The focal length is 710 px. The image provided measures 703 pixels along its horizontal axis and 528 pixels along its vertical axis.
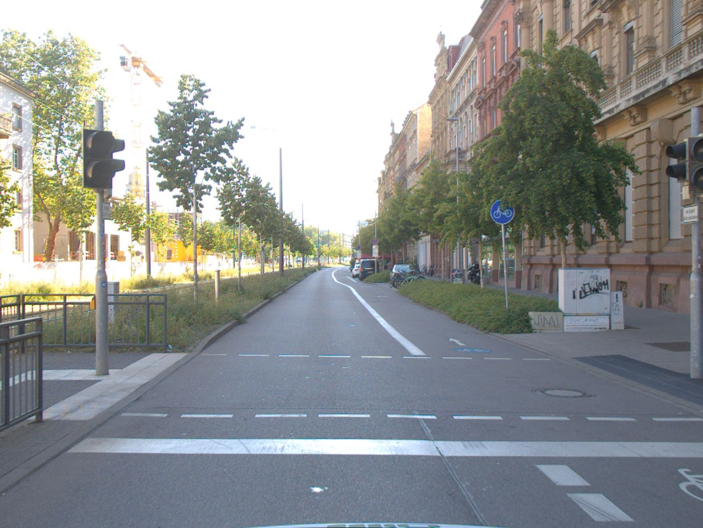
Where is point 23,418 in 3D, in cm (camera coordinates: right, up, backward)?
(-290, -130, -627)

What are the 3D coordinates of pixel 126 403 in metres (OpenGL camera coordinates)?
(-2.46, -1.46, -7.76)

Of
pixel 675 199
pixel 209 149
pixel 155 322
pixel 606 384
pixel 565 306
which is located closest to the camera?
pixel 606 384

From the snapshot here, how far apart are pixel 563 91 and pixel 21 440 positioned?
51.8ft

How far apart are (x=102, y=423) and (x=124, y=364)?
4.06 metres

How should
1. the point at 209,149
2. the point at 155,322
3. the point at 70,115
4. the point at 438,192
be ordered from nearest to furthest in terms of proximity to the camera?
the point at 155,322 < the point at 209,149 < the point at 438,192 < the point at 70,115

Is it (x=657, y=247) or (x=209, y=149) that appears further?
(x=657, y=247)

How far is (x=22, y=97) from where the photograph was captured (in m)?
57.9

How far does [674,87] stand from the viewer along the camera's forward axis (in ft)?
66.1

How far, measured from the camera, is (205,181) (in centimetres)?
1871

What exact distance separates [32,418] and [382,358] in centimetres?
651

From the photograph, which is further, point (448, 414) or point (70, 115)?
point (70, 115)

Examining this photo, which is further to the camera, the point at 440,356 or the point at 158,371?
the point at 440,356

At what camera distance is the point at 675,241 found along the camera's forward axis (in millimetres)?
21864

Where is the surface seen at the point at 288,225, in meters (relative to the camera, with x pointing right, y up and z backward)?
(-5.17, 3.07, -58.66)

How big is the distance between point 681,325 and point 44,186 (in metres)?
60.8

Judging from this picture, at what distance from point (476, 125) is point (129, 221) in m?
25.6

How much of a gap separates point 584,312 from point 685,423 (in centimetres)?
1026

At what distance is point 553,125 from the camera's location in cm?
1834

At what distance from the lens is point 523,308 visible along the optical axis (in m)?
17.5

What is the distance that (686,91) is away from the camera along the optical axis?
64.5 feet

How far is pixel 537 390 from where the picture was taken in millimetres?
9127

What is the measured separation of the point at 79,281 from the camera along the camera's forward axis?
4030cm
